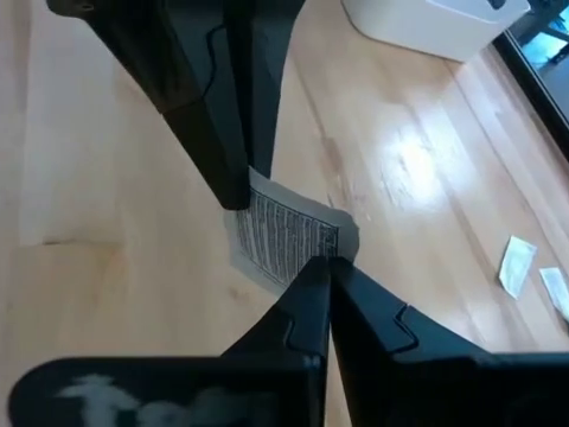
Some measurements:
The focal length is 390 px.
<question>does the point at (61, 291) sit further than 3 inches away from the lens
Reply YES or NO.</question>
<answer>YES</answer>
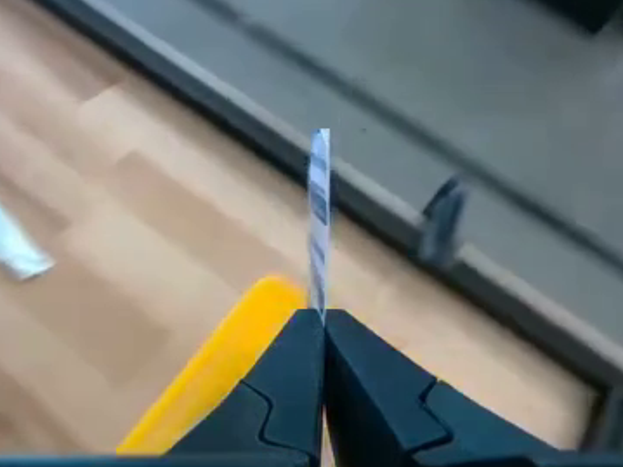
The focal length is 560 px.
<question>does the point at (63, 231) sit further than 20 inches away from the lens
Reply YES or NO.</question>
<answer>NO</answer>
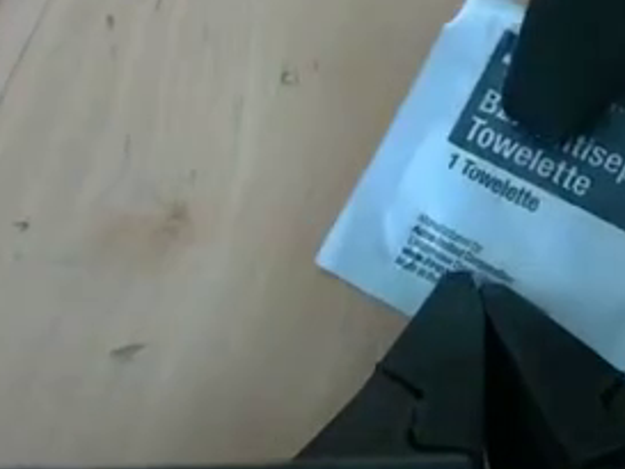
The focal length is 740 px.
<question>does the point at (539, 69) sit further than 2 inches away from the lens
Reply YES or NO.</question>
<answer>YES</answer>
